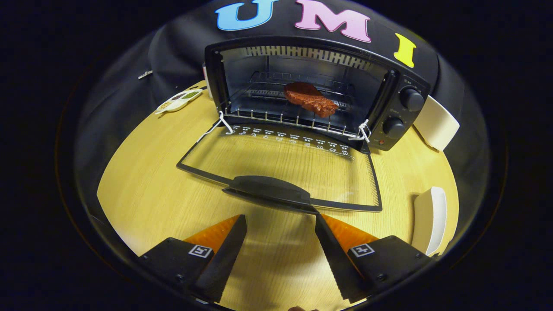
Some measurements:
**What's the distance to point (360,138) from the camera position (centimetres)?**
The depth is 19.9 centimetres.

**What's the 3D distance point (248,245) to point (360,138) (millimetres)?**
Around 232 millimetres.

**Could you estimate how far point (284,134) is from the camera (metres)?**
About 0.251 metres.

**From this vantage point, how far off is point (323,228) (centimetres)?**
It's 11.0 centimetres away.

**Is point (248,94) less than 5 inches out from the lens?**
no

